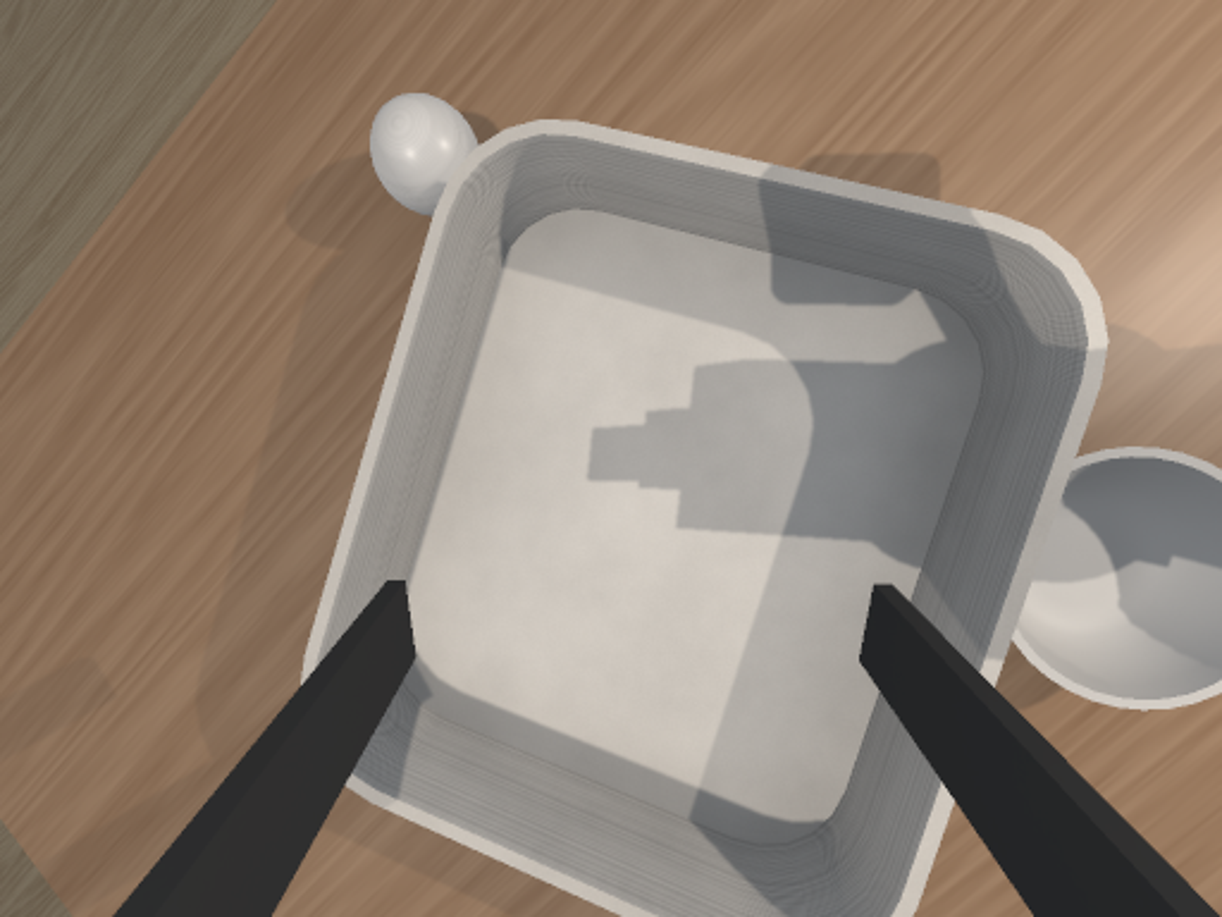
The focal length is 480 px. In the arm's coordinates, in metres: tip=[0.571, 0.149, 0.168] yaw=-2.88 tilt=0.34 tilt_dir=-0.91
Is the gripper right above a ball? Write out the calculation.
Ball: pixel (418, 149)
Where the gripper would land: (658, 542)
Error right in the picture ~ -0.081 m
Error up in the picture ~ 0.140 m
Picture right, in the arm's axes = (cos(yaw), sin(yaw)) = (cos(-2.88), sin(-2.88)) = (-0.966, -0.259)
Picture up, in the arm's axes = (-sin(yaw), cos(yaw)) = (0.259, -0.966)
Move = error right * picture right + error up * picture up = -0.081 * (-0.966, -0.259) + 0.140 * (0.259, -0.966) = (0.115, -0.114) m
New position = tip + move = (0.571, 0.149) + (0.115, -0.114) = (0.686, 0.035) m
Length of the move = sqrt(0.115**2 + (-0.114)**2) = 0.162 m
Lined up (within 0.02 m)? 0.162 >= 0.02, so no
